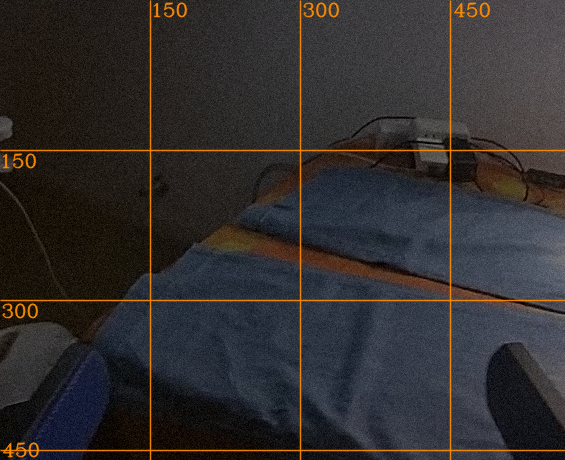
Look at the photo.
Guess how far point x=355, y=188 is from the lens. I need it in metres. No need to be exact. 0.70
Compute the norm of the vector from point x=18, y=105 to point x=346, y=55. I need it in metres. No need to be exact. 1.04
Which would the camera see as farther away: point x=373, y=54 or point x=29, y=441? point x=373, y=54
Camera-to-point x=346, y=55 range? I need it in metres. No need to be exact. 0.86
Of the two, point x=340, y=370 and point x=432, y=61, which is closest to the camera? point x=340, y=370
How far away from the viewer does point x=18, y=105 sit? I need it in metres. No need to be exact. 1.39
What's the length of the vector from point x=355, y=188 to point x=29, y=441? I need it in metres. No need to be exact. 0.64
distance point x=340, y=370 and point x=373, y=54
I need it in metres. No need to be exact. 0.61
